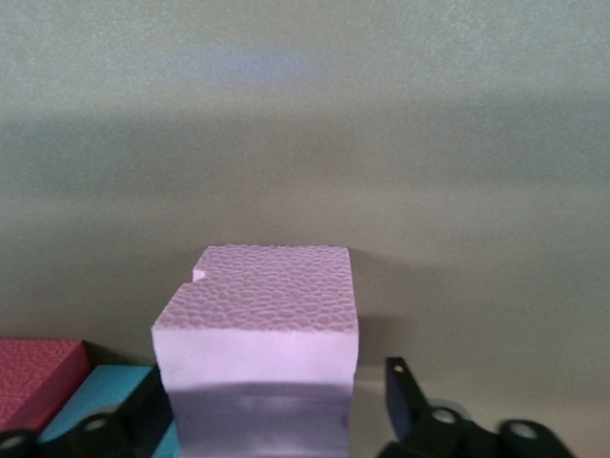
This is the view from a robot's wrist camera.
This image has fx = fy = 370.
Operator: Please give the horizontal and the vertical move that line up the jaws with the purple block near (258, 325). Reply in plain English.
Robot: Centering the claw on the purple block near (258, 325) means moving it 0.4 cm to the left and 3.9 cm up.
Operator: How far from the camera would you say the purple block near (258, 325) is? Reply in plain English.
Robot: The estimated depth of the purple block near (258, 325) from the camera is 10.6 cm.
